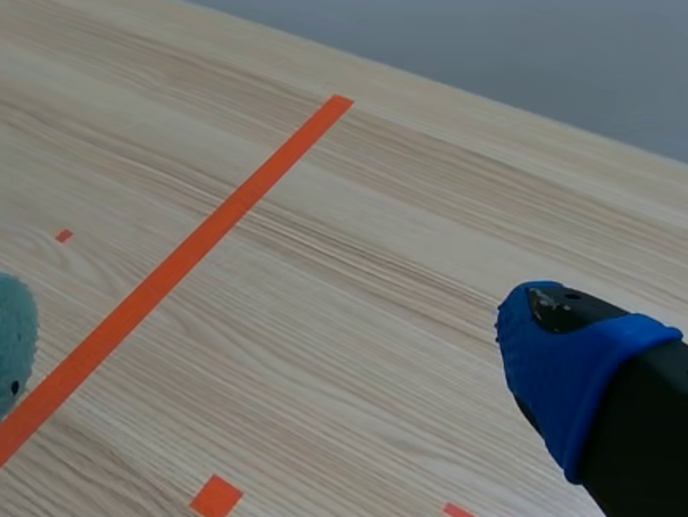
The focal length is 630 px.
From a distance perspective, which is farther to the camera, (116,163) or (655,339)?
(116,163)

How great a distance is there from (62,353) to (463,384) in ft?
0.762

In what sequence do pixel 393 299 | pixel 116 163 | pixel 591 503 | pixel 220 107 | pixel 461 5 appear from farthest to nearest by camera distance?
1. pixel 461 5
2. pixel 220 107
3. pixel 116 163
4. pixel 393 299
5. pixel 591 503

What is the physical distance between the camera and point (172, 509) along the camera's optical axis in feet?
0.983

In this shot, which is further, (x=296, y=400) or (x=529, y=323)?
(x=296, y=400)

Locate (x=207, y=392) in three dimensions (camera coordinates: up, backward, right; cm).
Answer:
(-7.5, -34.3, -7.6)

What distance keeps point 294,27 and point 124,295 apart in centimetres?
70.4

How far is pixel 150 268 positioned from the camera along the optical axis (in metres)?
0.398

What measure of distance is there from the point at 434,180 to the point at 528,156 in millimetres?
80

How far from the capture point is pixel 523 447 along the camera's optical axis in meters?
0.329

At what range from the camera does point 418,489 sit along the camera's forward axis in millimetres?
312

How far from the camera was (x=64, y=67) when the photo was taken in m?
0.542

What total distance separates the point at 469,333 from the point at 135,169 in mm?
269

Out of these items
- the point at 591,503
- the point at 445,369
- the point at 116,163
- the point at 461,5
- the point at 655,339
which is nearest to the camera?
the point at 655,339

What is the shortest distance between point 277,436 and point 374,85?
32.7 cm

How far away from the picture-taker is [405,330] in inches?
14.79

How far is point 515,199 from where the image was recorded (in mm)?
453

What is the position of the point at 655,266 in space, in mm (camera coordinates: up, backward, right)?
(-5, -416, 206)

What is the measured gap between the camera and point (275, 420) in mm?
334

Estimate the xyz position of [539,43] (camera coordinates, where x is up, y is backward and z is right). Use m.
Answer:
(0.362, -1.070, 0.329)

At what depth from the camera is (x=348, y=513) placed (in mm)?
303

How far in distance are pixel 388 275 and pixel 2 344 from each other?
0.313m

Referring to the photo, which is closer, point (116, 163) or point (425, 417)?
point (425, 417)
